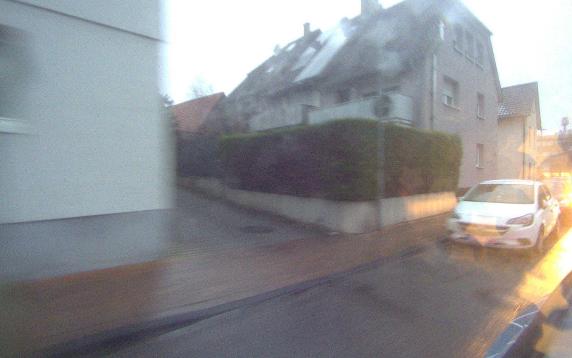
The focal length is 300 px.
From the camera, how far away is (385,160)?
7784mm

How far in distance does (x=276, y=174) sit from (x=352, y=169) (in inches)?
116

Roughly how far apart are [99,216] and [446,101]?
1404 centimetres

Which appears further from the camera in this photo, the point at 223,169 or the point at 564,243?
the point at 223,169

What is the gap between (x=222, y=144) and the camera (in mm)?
11922

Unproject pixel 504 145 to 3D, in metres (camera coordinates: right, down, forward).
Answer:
(16.94, -2.23, 22.50)

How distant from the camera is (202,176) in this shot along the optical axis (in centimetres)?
1424

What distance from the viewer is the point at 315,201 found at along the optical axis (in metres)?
8.33

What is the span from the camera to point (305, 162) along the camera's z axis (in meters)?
8.46

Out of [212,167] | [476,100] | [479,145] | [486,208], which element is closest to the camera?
[486,208]

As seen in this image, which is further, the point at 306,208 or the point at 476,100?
the point at 476,100

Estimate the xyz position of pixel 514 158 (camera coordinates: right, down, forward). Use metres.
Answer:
(17.31, -1.21, 22.06)

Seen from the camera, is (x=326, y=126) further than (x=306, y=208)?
No

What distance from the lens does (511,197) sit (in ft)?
20.6

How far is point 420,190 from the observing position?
9.36 meters

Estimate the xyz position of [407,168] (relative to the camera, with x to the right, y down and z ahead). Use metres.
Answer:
(3.60, -0.20, 8.50)

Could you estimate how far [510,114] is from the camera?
71.5 ft

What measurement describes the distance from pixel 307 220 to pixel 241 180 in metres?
3.67

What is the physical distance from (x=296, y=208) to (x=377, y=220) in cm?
242

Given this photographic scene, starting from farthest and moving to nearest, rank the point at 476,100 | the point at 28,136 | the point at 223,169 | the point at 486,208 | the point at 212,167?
the point at 476,100 → the point at 212,167 → the point at 223,169 → the point at 486,208 → the point at 28,136

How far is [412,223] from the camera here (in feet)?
28.5

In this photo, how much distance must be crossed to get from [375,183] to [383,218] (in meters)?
0.98

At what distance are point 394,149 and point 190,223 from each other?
5.71 metres
